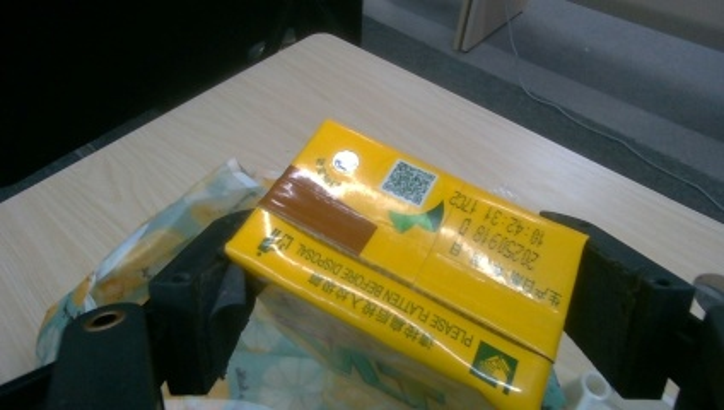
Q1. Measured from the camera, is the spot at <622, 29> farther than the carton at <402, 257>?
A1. Yep

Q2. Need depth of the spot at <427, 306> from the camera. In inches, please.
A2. 2.6 in.

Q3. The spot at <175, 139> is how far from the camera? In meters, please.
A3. Depth: 0.410 m.

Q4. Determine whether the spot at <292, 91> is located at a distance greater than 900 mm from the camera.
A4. Nope

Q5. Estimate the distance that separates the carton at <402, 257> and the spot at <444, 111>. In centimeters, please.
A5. Close to 39.5 cm.

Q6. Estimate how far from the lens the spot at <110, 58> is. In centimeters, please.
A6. It's about 43.5 cm away.

